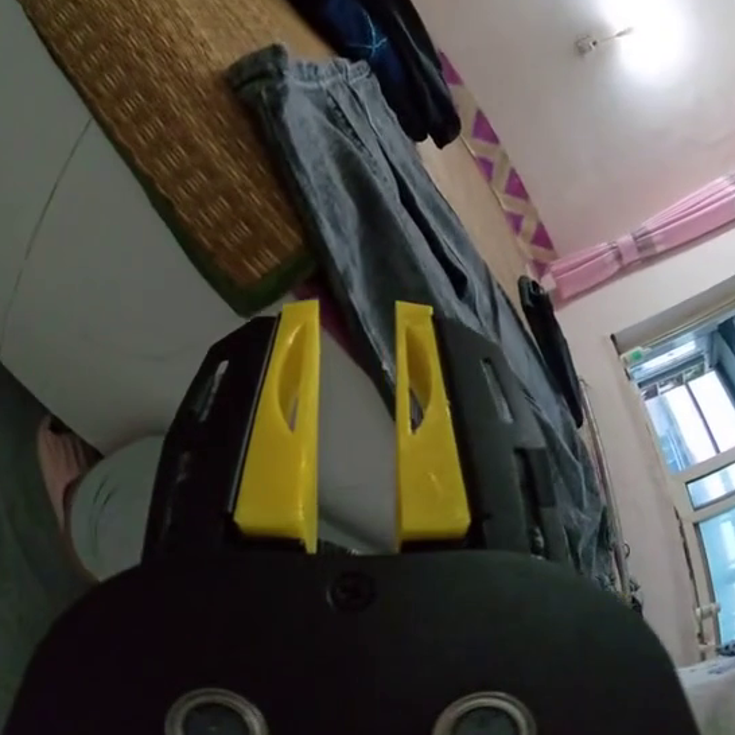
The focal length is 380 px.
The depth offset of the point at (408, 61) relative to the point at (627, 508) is -2.8 ft.
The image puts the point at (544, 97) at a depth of 5.2 ft.
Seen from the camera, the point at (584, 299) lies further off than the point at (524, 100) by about 1.4 ft.
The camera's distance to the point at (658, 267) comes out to 5.9 ft.
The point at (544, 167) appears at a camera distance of 6.2 ft.
